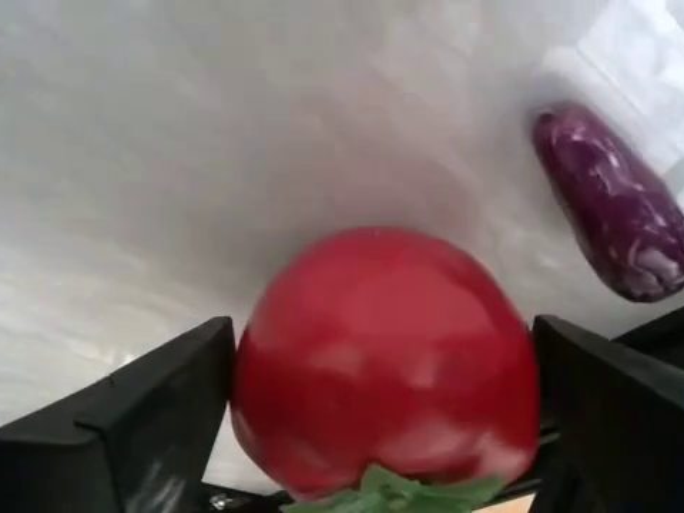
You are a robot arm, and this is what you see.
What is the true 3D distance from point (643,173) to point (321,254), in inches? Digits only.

2.8

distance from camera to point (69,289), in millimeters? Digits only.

143

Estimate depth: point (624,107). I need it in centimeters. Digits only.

9.8

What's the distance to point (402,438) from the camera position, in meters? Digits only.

0.083

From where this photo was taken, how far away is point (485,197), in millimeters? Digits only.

116

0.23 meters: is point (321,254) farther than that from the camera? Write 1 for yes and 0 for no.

0

